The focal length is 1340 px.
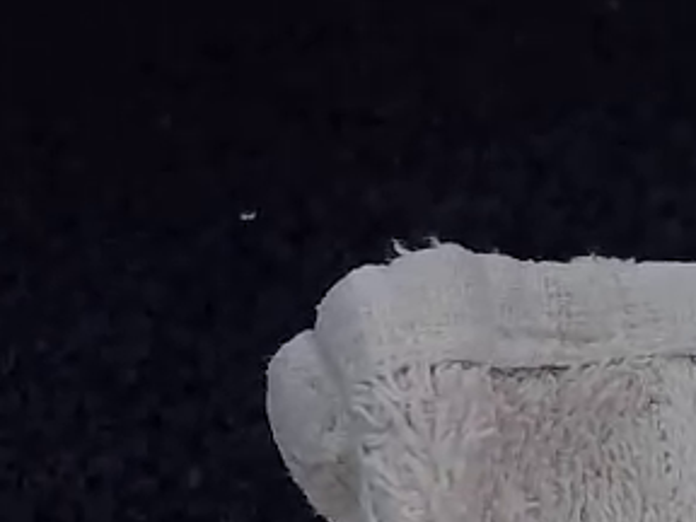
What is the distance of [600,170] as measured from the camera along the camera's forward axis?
0.755 feet

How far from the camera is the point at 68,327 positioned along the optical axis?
20.9 cm

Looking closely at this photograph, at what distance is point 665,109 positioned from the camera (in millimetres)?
239

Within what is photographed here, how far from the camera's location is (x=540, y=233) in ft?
0.729

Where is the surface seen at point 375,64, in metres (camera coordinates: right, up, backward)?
(0.005, 0.036, -0.242)

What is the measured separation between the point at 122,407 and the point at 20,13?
0.293 ft

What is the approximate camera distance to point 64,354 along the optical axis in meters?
0.206

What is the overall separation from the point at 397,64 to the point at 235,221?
0.149ft

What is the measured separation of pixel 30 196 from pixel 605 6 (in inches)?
4.56

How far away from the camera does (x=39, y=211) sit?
0.221 meters

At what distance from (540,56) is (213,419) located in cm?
9.5

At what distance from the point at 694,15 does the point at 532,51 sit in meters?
0.036

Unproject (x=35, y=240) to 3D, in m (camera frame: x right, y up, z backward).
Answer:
(-0.053, 0.004, -0.218)

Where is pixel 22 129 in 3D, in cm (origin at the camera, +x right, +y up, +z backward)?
(-5.8, 2.4, -23.1)

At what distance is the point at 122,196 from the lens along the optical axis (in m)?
0.223

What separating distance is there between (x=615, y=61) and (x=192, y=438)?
108 mm

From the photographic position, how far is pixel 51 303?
0.692 feet

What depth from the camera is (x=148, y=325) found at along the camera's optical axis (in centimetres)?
20.9
